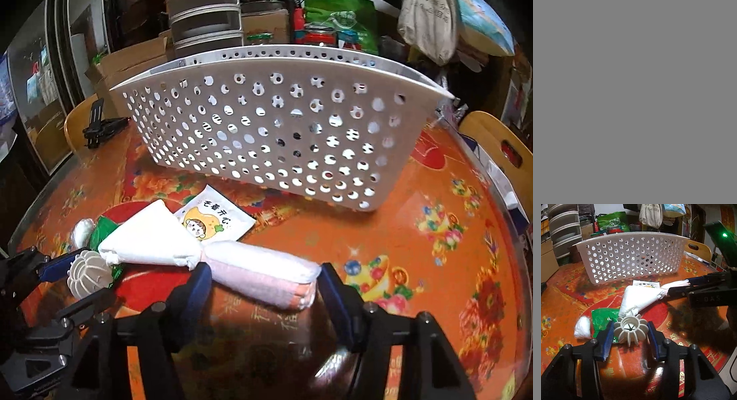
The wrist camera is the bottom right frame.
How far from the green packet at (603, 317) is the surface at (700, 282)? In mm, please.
about 209 mm
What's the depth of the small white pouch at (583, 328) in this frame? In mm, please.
about 112 mm
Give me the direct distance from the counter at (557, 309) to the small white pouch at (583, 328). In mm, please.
about 131 mm
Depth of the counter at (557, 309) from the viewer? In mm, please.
about 163 mm
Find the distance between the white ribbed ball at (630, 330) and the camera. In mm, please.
about 103 mm
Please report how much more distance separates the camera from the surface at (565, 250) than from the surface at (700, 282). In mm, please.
about 215 mm
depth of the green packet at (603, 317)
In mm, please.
about 138 mm
